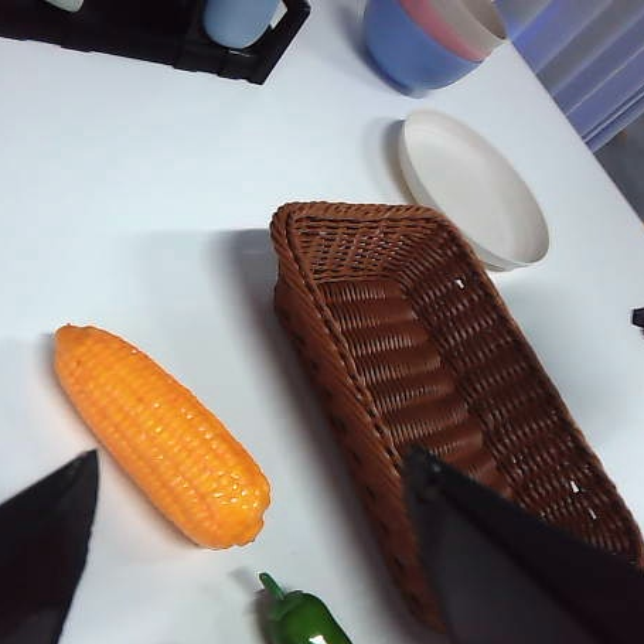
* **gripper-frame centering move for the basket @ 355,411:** right 56 mm, then down 85 mm
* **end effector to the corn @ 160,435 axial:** 147 mm
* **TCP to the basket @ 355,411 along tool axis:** 195 mm
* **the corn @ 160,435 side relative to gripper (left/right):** left
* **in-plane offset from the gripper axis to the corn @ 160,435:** left 42 mm, then down 73 mm
